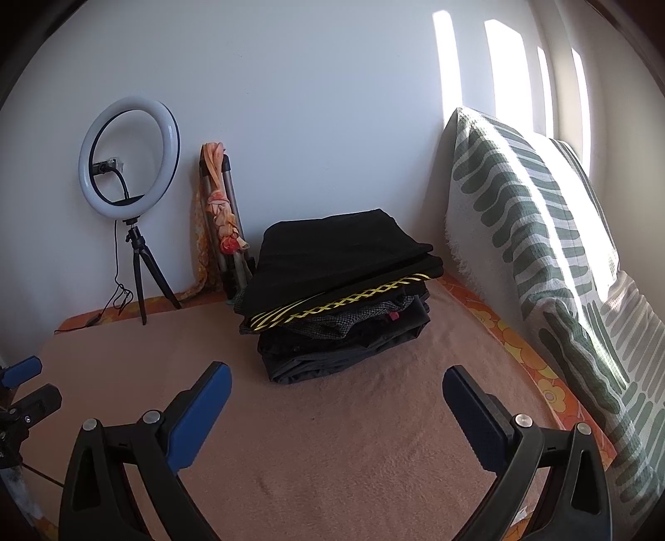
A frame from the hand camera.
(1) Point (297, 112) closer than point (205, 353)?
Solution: no
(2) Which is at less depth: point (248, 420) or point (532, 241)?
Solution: point (248, 420)
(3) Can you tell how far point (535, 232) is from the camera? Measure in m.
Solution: about 0.39 metres
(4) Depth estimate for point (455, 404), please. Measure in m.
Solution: about 0.09 metres
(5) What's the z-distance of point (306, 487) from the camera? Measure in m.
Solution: about 0.20 metres
